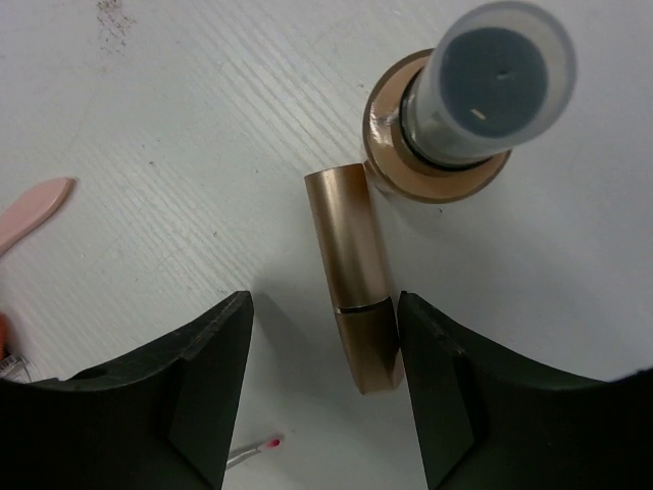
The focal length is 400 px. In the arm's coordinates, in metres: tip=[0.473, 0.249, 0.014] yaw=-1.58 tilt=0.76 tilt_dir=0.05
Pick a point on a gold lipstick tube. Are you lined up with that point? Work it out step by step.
Gold lipstick tube: at (355, 267)
Going straight down, the gripper lands at: (323, 296)
Gap right in the picture ≈ 0.012 m
Gap up in the picture ≈ 0.014 m
Picture right, in the arm's axes = (cos(yaw), sin(yaw)) = (cos(-1.58), sin(-1.58)) = (-0.009, -1.000)
Picture up, in the arm's axes = (-sin(yaw), cos(yaw)) = (1.000, -0.009)
Move = gap right * picture right + gap up * picture up = 0.012 * (-0.009, -1.000) + 0.014 * (1.000, -0.009) = (0.014, -0.012) m
Goal = tip + move = (0.473, 0.249) + (0.014, -0.012) = (0.487, 0.237) m
Distance to move = sqrt(0.014^2 + (-0.012)^2) = 0.018 m
Lined up (within 0.02 m)? 0.018 < 0.02, so yes
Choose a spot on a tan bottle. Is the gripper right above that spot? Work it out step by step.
Tan bottle: at (441, 153)
Going straight down, the gripper lands at: (323, 296)
Gap right in the picture ≈ 0.027 m
Gap up in the picture ≈ 0.044 m
Picture right, in the arm's axes = (cos(yaw), sin(yaw)) = (cos(-1.58), sin(-1.58)) = (-0.009, -1.000)
Picture up, in the arm's axes = (-sin(yaw), cos(yaw)) = (1.000, -0.009)
Move = gap right * picture right + gap up * picture up = 0.027 * (-0.009, -1.000) + 0.044 * (1.000, -0.009) = (0.044, -0.027) m
Goal = tip + move = (0.473, 0.249) + (0.044, -0.027) = (0.517, 0.222) m
Distance to move = sqrt(0.044^2 + (-0.027)^2) = 0.052 m
Lined up (within 0.02 m)? 0.052 >= 0.02, so no
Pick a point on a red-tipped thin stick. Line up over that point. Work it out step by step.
Red-tipped thin stick: at (255, 449)
Going straight down, the gripper lands at: (323, 296)
Gap right in the picture ≈ -0.028 m
Gap up in the picture ≈ -0.064 m
Picture right, in the arm's axes = (cos(yaw), sin(yaw)) = (cos(-1.58), sin(-1.58)) = (-0.009, -1.000)
Picture up, in the arm's axes = (-sin(yaw), cos(yaw)) = (1.000, -0.009)
Move = gap right * picture right + gap up * picture up = -0.028 * (-0.009, -1.000) + (-0.064) * (1.000, -0.009) = (-0.064, 0.029) m
Goal = tip + move = (0.473, 0.249) + (-0.064, 0.029) = (0.409, 0.278) m
Distance to move = sqrt((-0.064)^2 + 0.029^2) = 0.070 m
Lined up before the move (within 0.02 m)? 0.070 >= 0.02, so no
